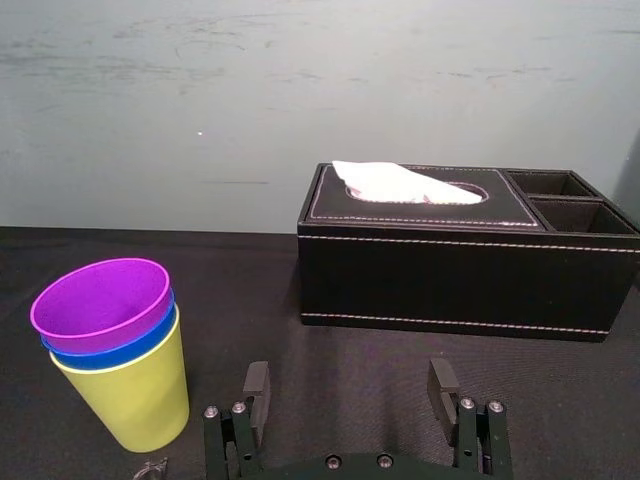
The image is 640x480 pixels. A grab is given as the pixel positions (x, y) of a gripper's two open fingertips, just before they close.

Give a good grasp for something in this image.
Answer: [[27, 371], [196, 304]]

